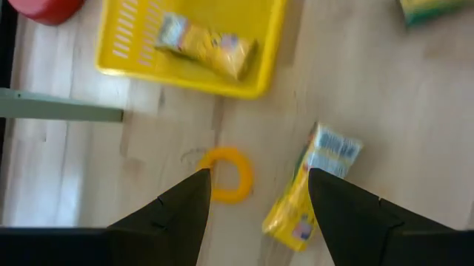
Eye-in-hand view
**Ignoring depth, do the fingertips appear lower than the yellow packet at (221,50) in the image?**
Yes.

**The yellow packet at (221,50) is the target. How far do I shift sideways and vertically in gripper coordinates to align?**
You'd move 2.5 cm to the left and 5.4 cm up.

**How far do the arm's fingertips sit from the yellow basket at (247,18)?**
Something like 15.5 cm.

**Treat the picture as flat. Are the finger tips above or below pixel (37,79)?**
In the picture, the finger tips are below pixel (37,79).

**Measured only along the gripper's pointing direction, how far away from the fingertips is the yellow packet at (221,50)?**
10.7 cm more.

